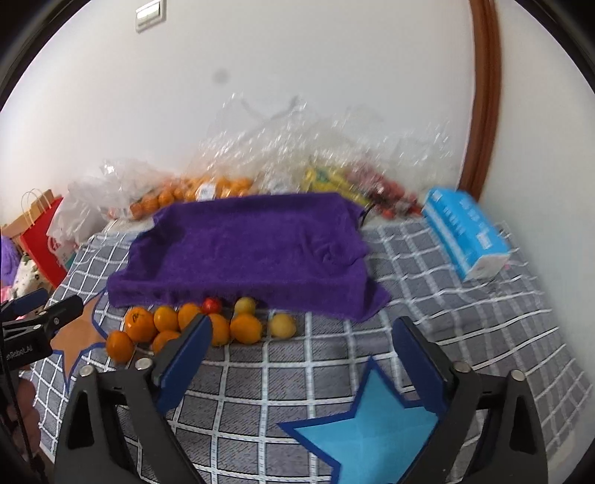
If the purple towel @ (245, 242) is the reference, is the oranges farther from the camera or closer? Closer.
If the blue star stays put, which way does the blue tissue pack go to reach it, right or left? Left.
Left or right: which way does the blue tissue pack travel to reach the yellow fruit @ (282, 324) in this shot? Left.
